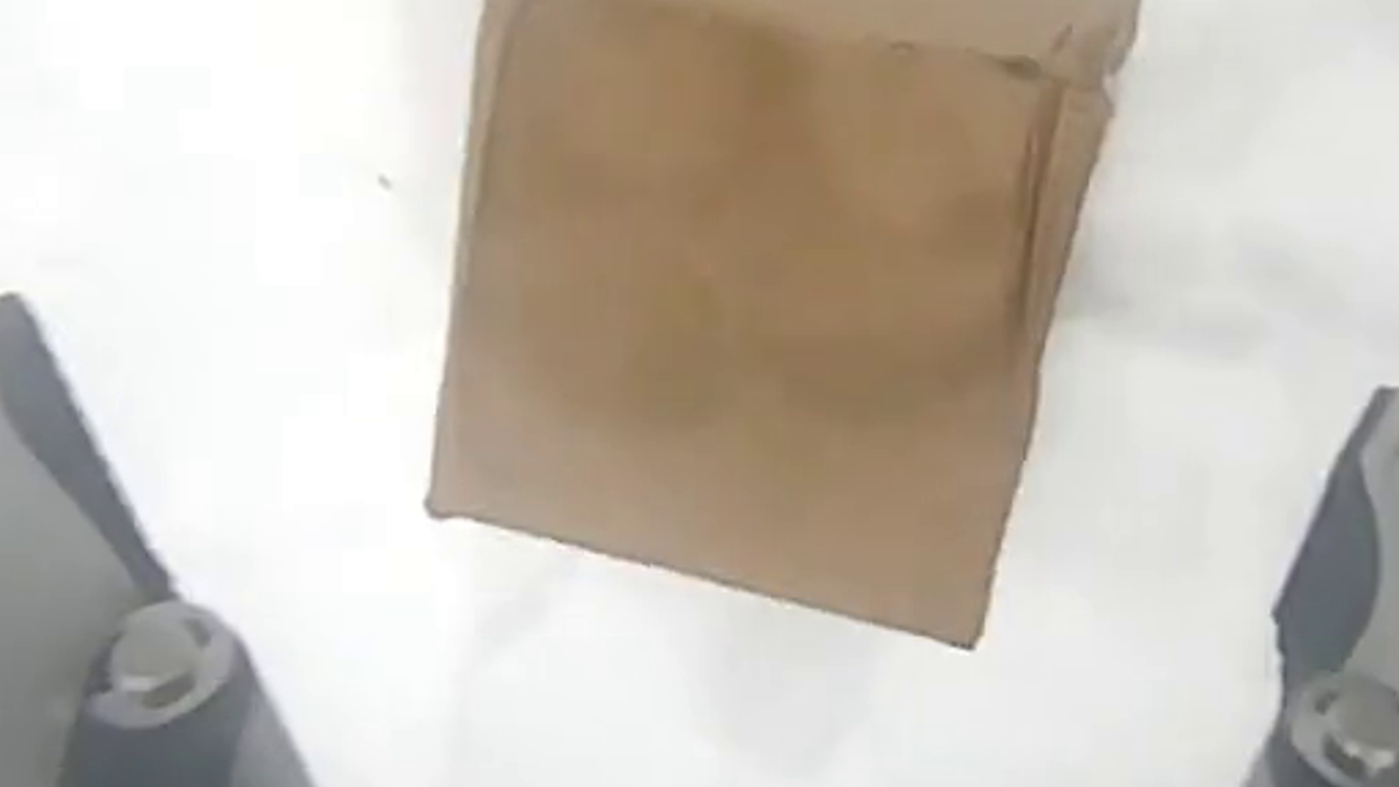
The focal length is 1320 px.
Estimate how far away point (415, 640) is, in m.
0.30
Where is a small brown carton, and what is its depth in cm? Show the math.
Position in the image: (758, 270)
Edge pixels: (467, 138), (1060, 287)
Size in pixels = √((1060 − 467)² + (287 − 138)²) = 611 px
Real size ≈ 6.7 cm
Depth = focal length × real size ÷ size in pixels = 1320 × 6.7 ÷ 611 = 14.5 cm
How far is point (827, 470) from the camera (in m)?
0.16
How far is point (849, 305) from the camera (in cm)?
14.6
